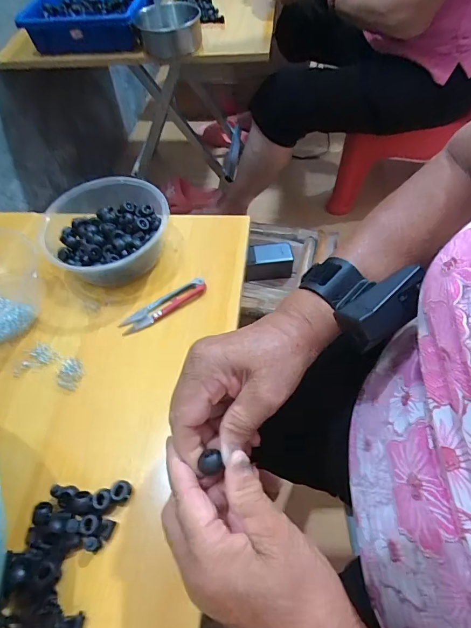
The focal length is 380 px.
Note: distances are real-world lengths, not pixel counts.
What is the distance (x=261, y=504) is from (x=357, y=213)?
3.515 feet

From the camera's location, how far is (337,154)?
135.2cm

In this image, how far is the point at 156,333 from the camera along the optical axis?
0.414 metres

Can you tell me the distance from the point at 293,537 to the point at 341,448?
0.552ft

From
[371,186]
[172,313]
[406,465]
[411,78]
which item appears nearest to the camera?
[406,465]

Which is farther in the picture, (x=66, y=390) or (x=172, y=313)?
(x=172, y=313)

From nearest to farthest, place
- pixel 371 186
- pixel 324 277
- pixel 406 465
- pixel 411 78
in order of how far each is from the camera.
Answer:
pixel 406 465
pixel 324 277
pixel 411 78
pixel 371 186

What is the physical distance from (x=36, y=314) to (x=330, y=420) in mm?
333

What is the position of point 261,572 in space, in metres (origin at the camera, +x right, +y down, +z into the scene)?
(0.014, 0.138, 0.205)

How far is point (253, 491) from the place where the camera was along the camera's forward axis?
0.239 metres

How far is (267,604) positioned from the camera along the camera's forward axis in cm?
19.8

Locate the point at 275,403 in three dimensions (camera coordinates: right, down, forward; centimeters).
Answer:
(2.6, 5.8, 25.2)

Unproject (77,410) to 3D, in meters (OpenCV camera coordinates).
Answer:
(-0.152, 0.093, 0.370)

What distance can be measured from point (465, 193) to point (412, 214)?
38mm

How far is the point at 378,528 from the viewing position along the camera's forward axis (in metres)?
0.258

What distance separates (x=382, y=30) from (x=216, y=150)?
27.55 inches

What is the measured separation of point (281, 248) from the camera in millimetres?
754

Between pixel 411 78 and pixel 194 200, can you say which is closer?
pixel 411 78

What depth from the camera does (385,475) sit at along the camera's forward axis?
0.255 metres

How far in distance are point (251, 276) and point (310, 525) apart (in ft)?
1.625

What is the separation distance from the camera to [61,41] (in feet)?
2.449

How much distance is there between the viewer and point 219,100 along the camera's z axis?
1.292 metres
